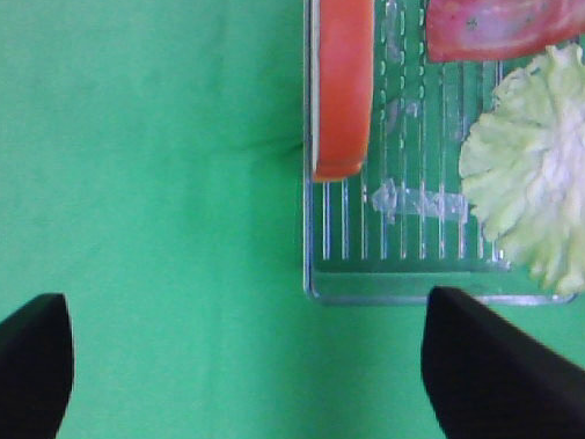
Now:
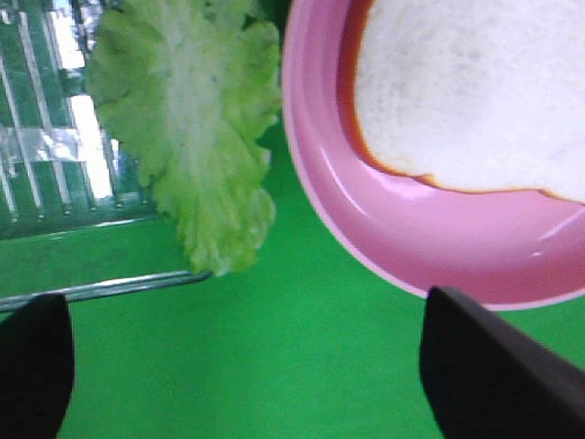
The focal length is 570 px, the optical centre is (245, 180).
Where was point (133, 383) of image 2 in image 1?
hidden
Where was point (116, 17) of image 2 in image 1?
[493, 117]
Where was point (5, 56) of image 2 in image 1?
[407, 137]
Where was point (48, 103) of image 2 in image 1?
[427, 173]
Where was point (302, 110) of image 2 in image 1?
out of view
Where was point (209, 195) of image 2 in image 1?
out of view
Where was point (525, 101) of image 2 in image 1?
out of view
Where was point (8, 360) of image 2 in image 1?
on the gripper
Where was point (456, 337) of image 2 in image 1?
on the gripper
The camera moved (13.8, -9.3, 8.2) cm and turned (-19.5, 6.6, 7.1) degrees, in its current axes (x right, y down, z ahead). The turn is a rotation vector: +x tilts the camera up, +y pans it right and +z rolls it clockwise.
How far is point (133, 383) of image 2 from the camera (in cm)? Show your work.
Match in image 1: hidden, so can't triangulate
Estimated depth ~ 28.3 cm
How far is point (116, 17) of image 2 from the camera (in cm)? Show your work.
Match in image 1: (493, 117)
Lens distortion: small
Corrected for the turn = (493, 117) rotated by (19.5, -6.6, -7.1) degrees = (418, -117)
Parallax in x = 418 - 116 = 302 px
Pixels from centre = 418 - 245 = 173 px
Depth = (focal length * move right - pixels from centre * move ahead) / parallax = (570 * 13.8 - 173 * 8.2) / 302 = (7866 - 1418.6) / 302 = 6447.4 / 302 = 21.3 cm
